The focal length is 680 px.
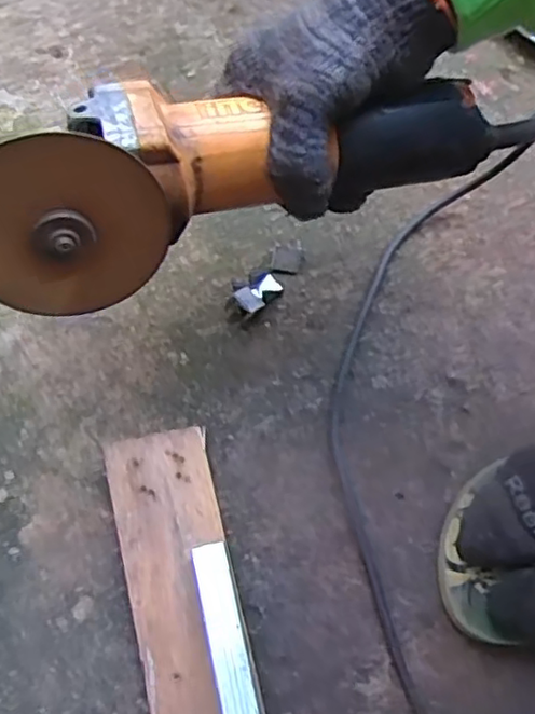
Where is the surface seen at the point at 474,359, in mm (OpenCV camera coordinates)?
(143, 2, 481)

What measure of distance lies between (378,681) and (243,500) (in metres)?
0.130

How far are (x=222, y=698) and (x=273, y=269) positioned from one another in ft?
0.943

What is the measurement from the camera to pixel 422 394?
1.533 feet

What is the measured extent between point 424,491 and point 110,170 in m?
0.274

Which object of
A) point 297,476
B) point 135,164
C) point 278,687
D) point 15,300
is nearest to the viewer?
point 135,164

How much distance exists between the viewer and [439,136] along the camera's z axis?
0.383m

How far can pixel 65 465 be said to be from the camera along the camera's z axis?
0.432 meters

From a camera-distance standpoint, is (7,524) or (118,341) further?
(118,341)

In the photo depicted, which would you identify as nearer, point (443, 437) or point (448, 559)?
point (448, 559)

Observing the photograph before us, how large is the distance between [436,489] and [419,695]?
124 millimetres

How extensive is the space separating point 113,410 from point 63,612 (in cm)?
12.9

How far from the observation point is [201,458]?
42.4cm

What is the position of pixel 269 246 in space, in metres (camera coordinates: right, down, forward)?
(0.001, -0.081, 0.511)

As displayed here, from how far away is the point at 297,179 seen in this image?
347 millimetres

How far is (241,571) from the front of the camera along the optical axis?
40.9cm

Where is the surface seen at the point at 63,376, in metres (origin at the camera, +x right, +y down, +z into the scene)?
(-0.139, 0.014, 0.460)

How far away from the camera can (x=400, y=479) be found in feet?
1.448

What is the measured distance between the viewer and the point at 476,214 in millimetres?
536

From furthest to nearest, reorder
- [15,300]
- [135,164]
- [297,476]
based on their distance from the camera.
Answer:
[297,476]
[15,300]
[135,164]

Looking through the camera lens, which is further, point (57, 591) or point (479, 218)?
point (479, 218)

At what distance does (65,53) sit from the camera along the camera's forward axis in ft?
1.934
